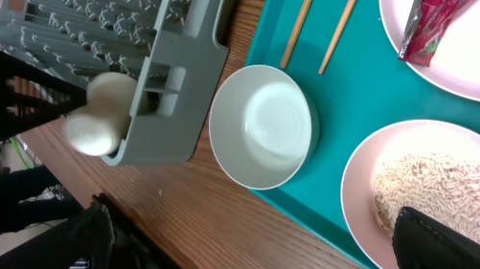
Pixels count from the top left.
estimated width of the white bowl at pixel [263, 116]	11.4 centimeters
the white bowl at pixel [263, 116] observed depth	34.3 centimeters
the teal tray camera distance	28.3 centimeters
